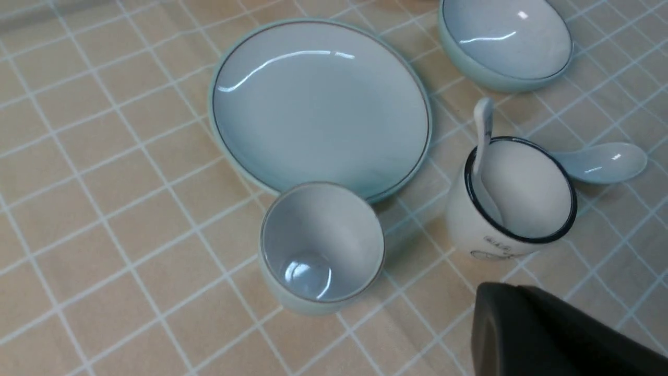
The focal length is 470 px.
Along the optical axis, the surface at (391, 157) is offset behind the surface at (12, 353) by 10.4 centimetres.
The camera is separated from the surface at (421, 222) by 36.7 centimetres.
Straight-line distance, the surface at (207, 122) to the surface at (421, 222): 18.5 centimetres.
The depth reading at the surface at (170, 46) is 39.7 centimetres.
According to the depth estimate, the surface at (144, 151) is 35.0 centimetres from the camera.
